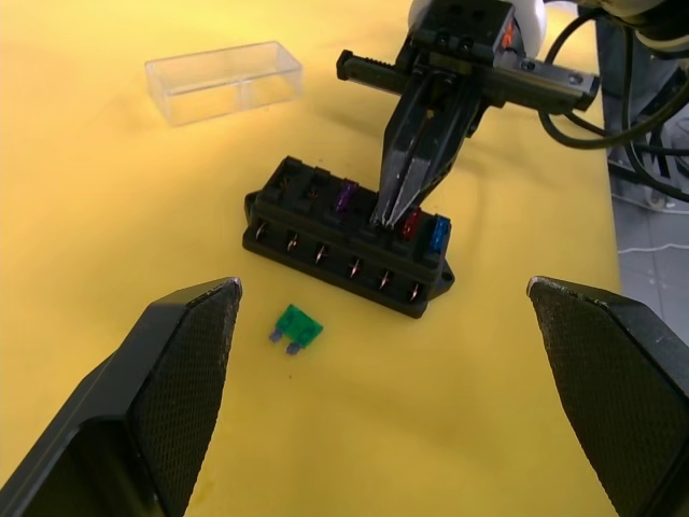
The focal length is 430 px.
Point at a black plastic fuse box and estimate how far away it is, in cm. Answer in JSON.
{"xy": [348, 234], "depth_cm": 18.6}
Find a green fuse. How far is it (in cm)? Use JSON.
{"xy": [297, 327], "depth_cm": 18.2}
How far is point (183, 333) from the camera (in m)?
0.069
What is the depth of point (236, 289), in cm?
9.9
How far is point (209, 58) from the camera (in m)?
0.273
